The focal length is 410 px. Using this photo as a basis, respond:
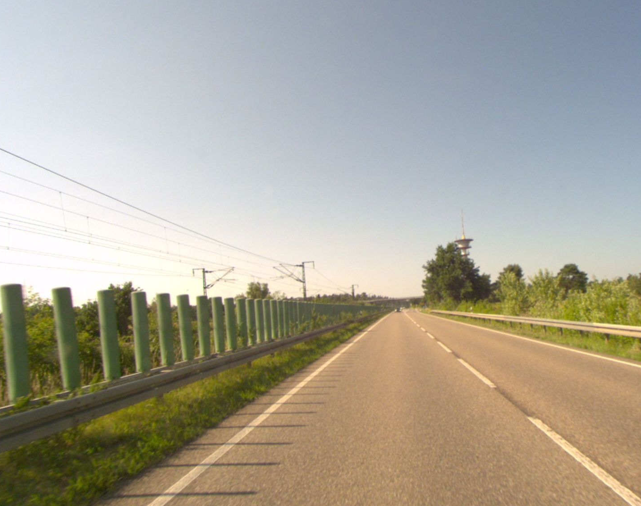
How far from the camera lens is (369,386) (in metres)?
8.29

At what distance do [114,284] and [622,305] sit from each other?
2496 inches

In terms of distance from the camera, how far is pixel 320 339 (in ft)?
62.5

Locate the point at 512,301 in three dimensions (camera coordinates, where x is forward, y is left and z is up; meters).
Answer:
(29.53, -15.00, -3.64)

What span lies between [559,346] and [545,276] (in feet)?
39.9

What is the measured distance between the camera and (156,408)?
6643 mm

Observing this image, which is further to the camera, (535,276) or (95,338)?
(535,276)

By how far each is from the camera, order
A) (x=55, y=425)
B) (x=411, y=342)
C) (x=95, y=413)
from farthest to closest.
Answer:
(x=411, y=342)
(x=95, y=413)
(x=55, y=425)

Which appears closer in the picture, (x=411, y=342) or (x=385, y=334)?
(x=411, y=342)

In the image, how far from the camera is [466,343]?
15.5 metres

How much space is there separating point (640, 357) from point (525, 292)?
20.4m

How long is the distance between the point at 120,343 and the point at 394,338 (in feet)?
44.3

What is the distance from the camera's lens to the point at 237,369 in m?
8.94

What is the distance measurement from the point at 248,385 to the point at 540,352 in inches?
353

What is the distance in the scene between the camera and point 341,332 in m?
24.6

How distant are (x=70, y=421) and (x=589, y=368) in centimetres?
986

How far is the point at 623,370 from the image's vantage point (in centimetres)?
800

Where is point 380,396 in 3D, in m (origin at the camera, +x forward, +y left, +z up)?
(7.17, -1.12, -2.63)

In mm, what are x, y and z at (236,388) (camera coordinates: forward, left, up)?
(8450, 1661, -2763)

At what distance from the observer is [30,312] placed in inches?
356

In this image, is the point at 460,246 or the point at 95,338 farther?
the point at 460,246

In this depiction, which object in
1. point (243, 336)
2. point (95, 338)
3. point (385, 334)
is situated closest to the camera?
point (95, 338)

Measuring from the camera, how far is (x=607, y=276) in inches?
643
